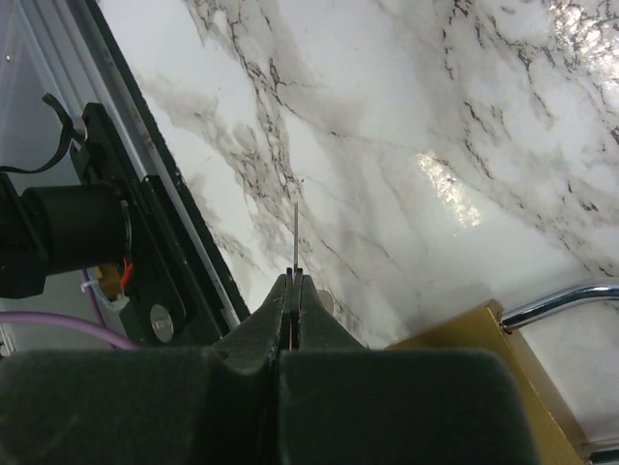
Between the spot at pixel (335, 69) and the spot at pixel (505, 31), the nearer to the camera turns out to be the spot at pixel (505, 31).
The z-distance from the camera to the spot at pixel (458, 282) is 15.0 cm.
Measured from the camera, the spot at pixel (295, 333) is 9.1 cm away.
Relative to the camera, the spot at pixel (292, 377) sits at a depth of 3.3 cm.
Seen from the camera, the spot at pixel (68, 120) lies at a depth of 31.5 cm.
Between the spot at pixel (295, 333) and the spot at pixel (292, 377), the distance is 5.8 cm.
